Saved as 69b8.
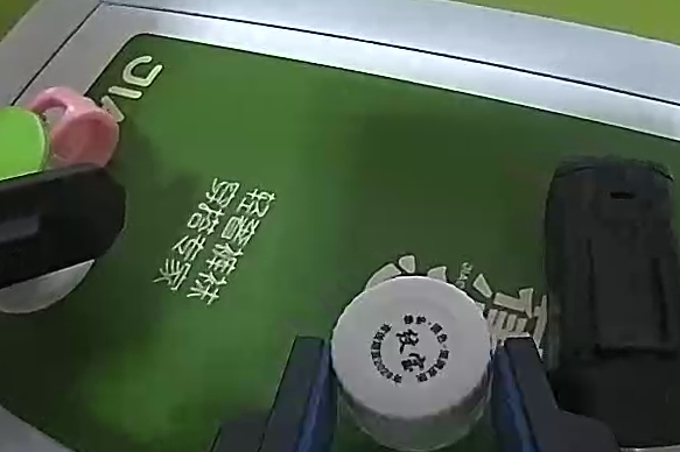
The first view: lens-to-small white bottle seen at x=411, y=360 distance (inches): 4.4
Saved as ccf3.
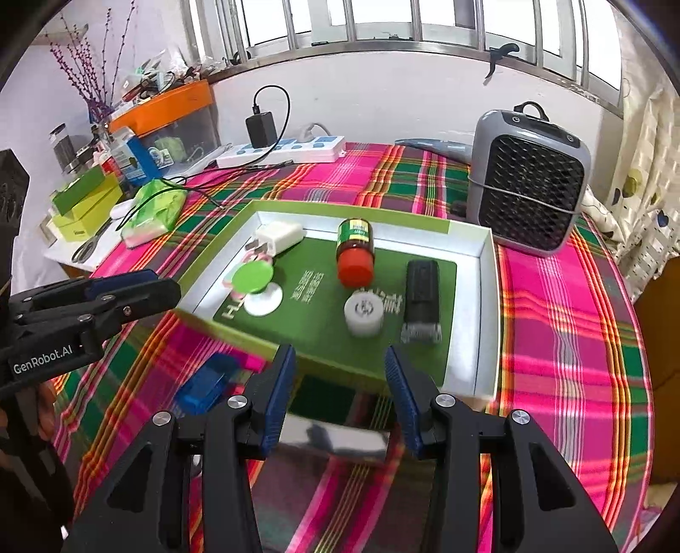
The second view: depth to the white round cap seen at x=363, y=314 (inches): 6.7
